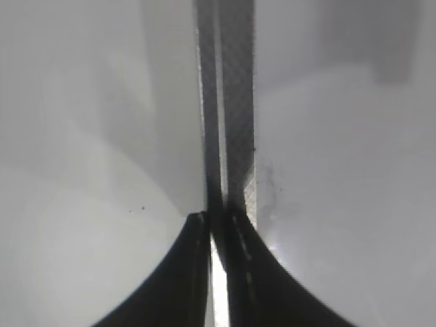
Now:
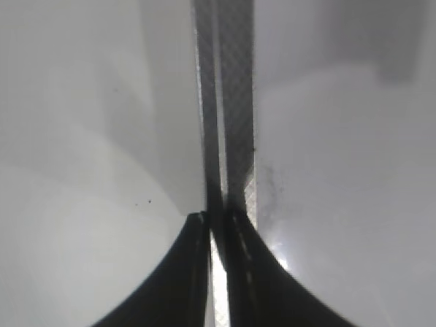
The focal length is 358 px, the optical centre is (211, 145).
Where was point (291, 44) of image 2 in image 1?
[288, 49]
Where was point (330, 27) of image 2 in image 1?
[326, 33]
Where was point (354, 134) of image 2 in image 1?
[350, 139]
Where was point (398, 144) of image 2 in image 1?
[393, 149]
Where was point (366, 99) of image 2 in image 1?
[362, 104]
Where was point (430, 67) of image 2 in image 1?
[425, 73]
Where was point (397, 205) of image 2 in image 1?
[393, 210]
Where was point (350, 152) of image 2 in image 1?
[347, 156]
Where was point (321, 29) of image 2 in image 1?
[318, 35]
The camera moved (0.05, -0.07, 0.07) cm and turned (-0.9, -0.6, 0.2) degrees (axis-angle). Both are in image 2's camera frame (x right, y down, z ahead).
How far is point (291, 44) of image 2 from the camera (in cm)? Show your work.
Same point in image 1: (288, 49)
Lens distortion: small
Without the rotation = (288, 49) rotated by (0.9, 0.6, -0.2) degrees = (292, 42)
Disparity in y = 42 - 44 = -2 px, too small to triangulate
Depth by eye ≈ 14.6 cm
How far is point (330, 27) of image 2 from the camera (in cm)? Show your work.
Same point in image 1: (326, 33)
Lens distortion: small
Without the rotation = (326, 33) rotated by (0.9, 0.6, -0.2) degrees = (330, 26)
Disparity in y = 26 - 27 = -1 px, too small to triangulate
Depth by eye ≈ 14.4 cm
